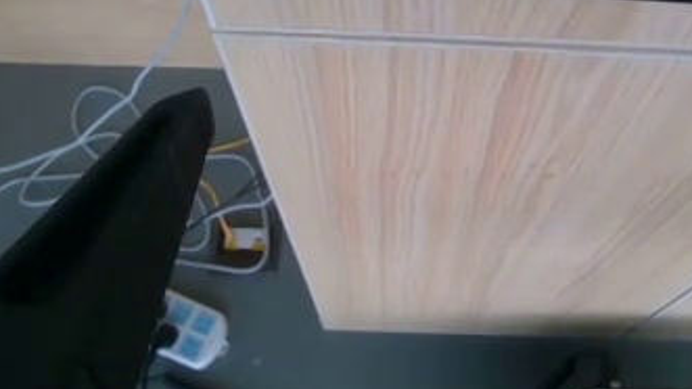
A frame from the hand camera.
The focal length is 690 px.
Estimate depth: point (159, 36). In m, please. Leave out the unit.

1.080

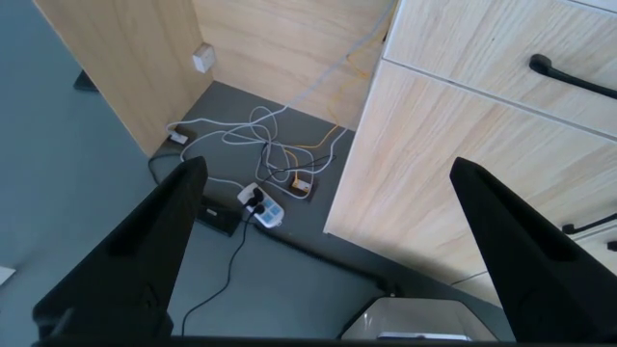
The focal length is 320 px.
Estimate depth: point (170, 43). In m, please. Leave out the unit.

0.987

